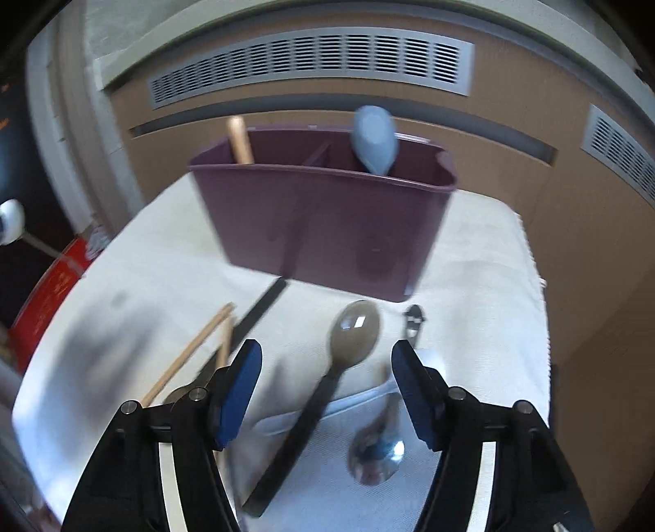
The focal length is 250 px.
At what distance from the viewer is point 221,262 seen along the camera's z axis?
23.2cm

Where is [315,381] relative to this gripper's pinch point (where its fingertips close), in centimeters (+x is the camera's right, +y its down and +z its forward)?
(-0.9, 3.2, 2.8)

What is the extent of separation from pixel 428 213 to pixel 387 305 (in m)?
0.089

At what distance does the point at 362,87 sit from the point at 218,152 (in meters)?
0.221

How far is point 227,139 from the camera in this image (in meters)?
0.186

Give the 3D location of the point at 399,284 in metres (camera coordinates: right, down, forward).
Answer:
(0.053, 0.005, 0.180)

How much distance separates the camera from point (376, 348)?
171 millimetres

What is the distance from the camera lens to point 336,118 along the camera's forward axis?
31.3 cm

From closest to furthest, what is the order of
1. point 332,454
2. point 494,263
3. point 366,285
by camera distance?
point 332,454
point 366,285
point 494,263

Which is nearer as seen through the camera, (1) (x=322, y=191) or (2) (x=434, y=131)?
(1) (x=322, y=191)

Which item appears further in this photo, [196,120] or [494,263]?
[196,120]

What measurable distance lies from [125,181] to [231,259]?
62.8 cm

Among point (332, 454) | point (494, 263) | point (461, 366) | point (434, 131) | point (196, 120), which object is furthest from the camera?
point (196, 120)

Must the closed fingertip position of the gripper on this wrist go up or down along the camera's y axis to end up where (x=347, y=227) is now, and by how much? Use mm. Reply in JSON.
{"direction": "up", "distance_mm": 67}

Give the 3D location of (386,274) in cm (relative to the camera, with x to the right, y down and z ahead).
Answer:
(4.3, -0.2, 17.6)

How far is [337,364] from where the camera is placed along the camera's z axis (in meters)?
0.160

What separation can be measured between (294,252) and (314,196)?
0.181ft

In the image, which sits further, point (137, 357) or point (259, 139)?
point (259, 139)

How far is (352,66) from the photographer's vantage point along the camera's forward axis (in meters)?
0.245

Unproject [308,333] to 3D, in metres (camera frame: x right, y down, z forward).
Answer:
(-0.013, 0.041, 0.181)

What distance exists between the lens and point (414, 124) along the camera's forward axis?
11.09 inches

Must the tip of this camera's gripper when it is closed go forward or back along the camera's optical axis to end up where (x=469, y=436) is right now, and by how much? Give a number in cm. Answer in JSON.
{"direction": "back", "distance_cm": 7.7}

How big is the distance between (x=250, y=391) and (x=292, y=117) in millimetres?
377

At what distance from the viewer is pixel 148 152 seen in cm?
45.7

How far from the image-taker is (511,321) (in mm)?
168

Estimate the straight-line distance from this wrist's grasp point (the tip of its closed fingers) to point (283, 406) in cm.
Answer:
5.6

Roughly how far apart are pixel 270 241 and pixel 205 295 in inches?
3.19
